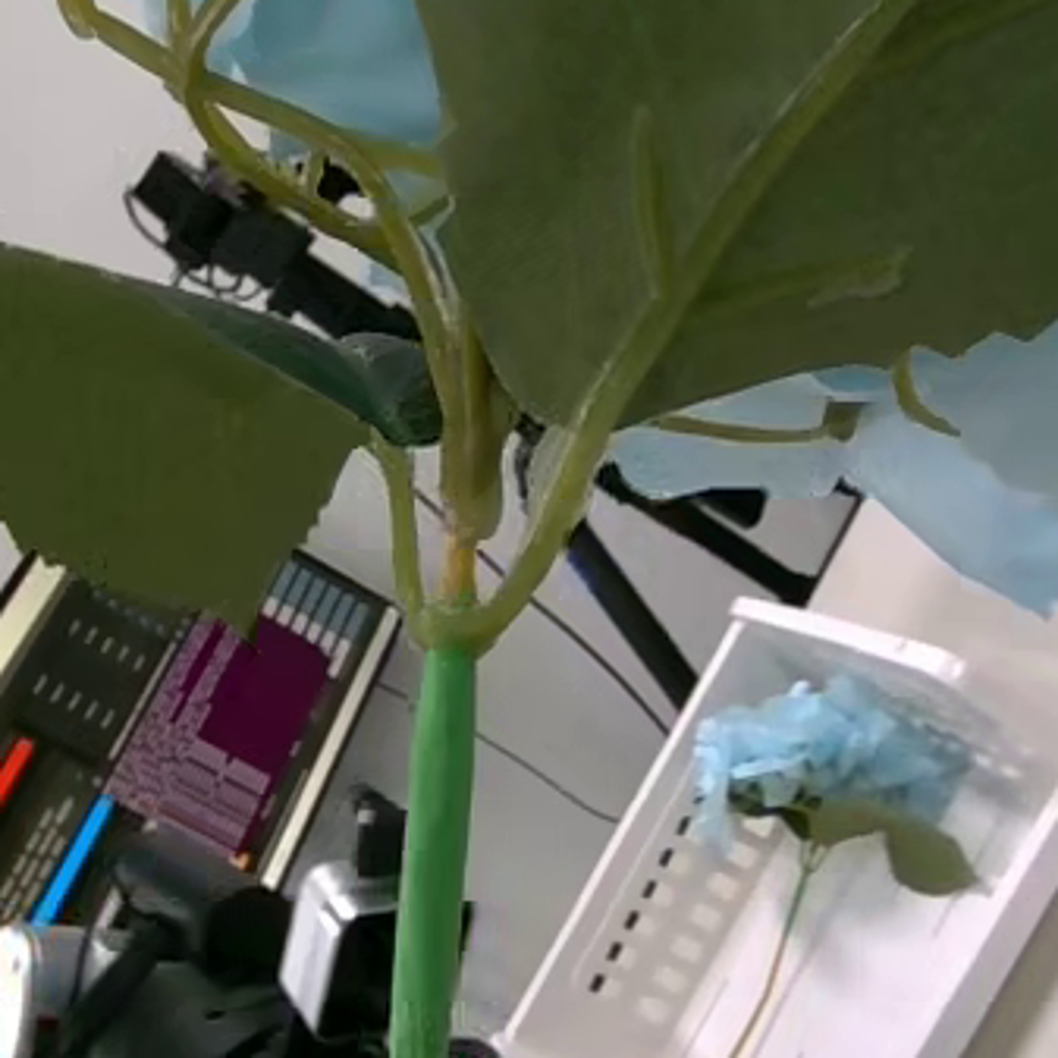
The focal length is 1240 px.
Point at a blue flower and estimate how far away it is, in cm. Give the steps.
Position in the image: (846, 736)
Edge pixels: (696, 768), (959, 741)
Size in the image = sqrt((959 - 696)**2 + (768 - 741)**2) = 264 px
Physical size ~ 15.5 cm
Depth = focal length * physical size / size in the image = 1240 * 15.5 / 264 = 72.8 cm
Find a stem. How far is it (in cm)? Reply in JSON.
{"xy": [808, 855], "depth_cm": 76.6}
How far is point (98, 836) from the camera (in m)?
1.91
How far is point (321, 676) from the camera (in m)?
2.17
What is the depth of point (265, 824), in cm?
202.6
